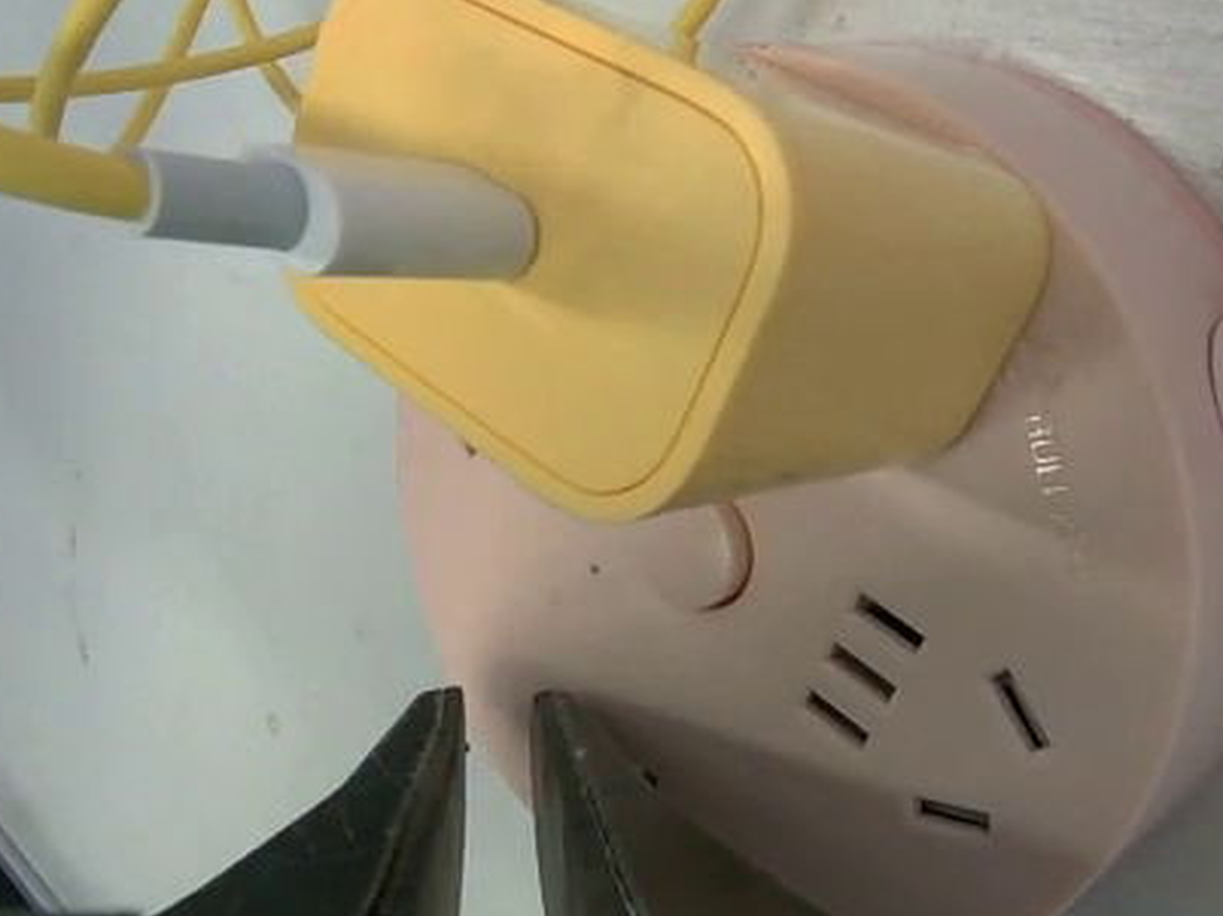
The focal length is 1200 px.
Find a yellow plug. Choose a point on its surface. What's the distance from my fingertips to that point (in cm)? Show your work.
Where the fingertips would meet: pixel (503, 720), depth ≈ 14.9 cm
Yellow plug: pixel (771, 296), depth ≈ 7.0 cm
Ahead = object depth − fingertip depth = 7.0 − 14.9 = -7.9 cm
Right of the fingertips ≈ 1.6 cm
Down from the fingertips ≈ -3.4 cm
Straight-line distance = √(ahead² + right² + down²) = √((-7.9)² + 1.6² + (-3.4)²) = 8.7 cm
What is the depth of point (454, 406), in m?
0.087
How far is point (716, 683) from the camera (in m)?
0.122
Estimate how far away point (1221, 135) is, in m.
0.101
